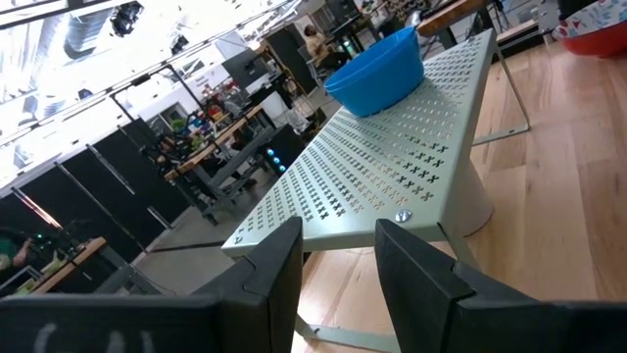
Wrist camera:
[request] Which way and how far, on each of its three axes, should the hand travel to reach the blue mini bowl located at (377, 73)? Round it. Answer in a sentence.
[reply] Relative to the gripper's fingertips, the blue mini bowl located at (377, 73) is positioned 5 centimeters right, 5 centimeters up and 25 centimeters forward.
